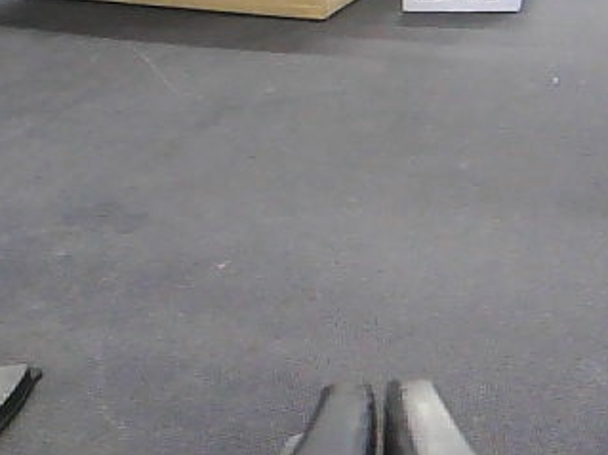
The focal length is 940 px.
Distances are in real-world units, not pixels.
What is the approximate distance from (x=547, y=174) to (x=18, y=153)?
454mm

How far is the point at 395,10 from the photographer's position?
1.13 meters

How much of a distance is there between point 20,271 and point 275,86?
1.197 feet

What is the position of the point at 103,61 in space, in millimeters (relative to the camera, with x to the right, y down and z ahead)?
(-217, -181, 1044)

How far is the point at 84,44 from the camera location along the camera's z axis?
1.10 metres

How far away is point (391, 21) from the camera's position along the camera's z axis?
109.5cm

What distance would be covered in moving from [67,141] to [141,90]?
129 mm

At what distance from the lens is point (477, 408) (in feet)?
1.60

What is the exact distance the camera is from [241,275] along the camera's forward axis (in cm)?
62.8

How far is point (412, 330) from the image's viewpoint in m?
0.56

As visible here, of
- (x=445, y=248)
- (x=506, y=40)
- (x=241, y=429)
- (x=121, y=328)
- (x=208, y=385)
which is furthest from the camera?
(x=506, y=40)

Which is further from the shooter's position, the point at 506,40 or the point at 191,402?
the point at 506,40

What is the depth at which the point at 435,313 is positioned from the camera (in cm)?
56.8

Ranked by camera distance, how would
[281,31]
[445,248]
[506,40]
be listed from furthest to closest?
1. [281,31]
2. [506,40]
3. [445,248]

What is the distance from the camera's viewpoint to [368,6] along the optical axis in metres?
1.15

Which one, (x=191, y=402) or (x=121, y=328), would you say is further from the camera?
(x=121, y=328)

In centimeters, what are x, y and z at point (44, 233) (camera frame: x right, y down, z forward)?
(-18.8, 0.4, 70.5)

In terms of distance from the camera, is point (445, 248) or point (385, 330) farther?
point (445, 248)

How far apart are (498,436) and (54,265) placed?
13.38 inches

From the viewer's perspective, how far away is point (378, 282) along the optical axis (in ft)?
1.99

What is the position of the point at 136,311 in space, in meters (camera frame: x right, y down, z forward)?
(-0.105, 0.053, 0.600)

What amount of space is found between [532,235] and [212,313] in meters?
0.23

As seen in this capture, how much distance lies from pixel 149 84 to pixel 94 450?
54.7 cm
